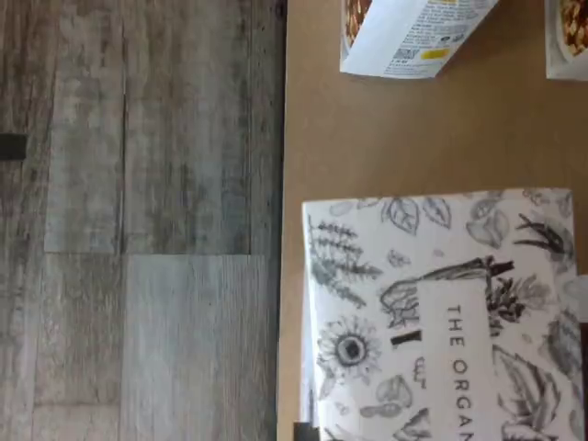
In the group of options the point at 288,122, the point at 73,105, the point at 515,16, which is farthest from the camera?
the point at 73,105

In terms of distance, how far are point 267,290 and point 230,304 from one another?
0.089 feet

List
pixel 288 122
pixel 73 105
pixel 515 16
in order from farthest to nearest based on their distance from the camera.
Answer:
1. pixel 73 105
2. pixel 515 16
3. pixel 288 122

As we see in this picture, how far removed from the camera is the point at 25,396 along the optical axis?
0.353 metres

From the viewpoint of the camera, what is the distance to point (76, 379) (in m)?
0.358

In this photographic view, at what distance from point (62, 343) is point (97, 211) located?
3.47 inches

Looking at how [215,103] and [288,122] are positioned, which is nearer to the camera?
[288,122]

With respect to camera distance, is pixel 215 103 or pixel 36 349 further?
pixel 215 103

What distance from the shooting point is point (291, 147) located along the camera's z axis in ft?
1.053

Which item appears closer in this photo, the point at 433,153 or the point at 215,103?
the point at 433,153

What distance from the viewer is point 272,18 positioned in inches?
16.05

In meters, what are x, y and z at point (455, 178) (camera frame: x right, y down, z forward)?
(0.090, -0.030, 0.326)

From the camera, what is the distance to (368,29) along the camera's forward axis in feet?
0.901

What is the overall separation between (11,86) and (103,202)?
4.01 inches

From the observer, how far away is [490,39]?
1.117ft

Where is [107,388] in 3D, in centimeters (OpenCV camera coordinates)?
(-12.5, 10.1, 35.9)

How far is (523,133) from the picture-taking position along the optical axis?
33.4cm

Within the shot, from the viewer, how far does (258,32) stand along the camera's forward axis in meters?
0.405

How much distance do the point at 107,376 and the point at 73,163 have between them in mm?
144

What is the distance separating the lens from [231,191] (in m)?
0.387

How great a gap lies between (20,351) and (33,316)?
2.3cm

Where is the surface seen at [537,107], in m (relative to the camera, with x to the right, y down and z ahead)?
(0.143, -0.075, 0.337)

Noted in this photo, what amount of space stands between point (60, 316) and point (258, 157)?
0.169 meters
